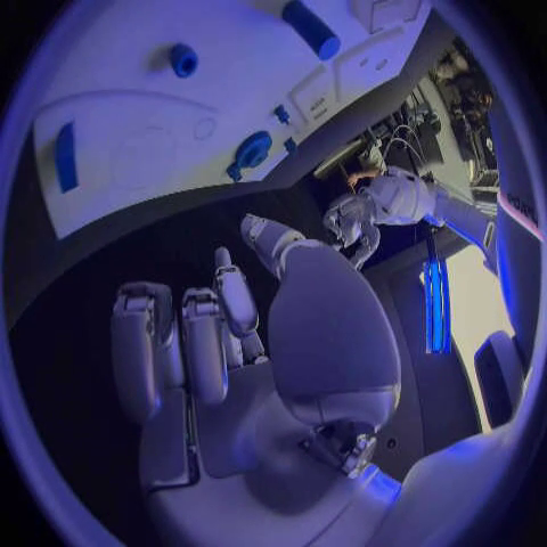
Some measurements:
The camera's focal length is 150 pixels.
In this picture, how far from the camera is the surface at (x=303, y=141)?
Answer:
30.1 centimetres.
From the camera's point of view, is the surface at (x=170, y=164) more than 25 centimetres away? True or false?
Answer:
False.
Which object, the surface at (x=198, y=172) or the surface at (x=386, y=285), has more distance to the camera?
Answer:
The surface at (x=386, y=285).
Identify the one closer to the camera: the surface at (x=186, y=136) or the surface at (x=364, y=116).
Answer:
The surface at (x=186, y=136).
What's the distance from my viewpoint to the surface at (x=228, y=181)?
Answer:
26.0 centimetres.
Determine the distance from the surface at (x=186, y=136) to the surface at (x=170, y=164).
Answer:
3.3 centimetres.
